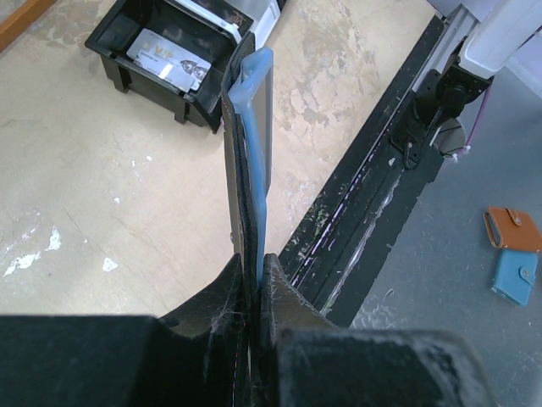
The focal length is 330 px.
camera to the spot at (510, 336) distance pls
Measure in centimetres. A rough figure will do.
58 cm
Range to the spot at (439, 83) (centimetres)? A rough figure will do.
51 cm
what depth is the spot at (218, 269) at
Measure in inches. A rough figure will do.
18 in
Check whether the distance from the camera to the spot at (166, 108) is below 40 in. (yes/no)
yes
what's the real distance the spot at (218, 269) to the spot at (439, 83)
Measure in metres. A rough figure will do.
0.44 m
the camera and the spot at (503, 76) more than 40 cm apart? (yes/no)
yes
